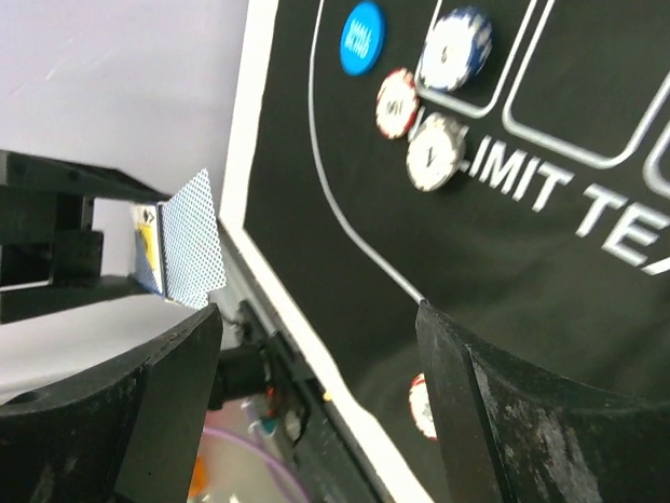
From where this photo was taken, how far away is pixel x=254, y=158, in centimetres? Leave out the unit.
53.0

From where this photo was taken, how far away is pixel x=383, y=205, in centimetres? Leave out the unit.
32.5

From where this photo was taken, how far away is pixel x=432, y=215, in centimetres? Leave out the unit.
28.3

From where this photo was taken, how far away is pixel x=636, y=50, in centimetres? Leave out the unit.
17.8

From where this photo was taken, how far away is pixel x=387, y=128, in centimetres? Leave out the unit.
30.5

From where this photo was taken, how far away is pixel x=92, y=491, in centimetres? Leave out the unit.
7.0

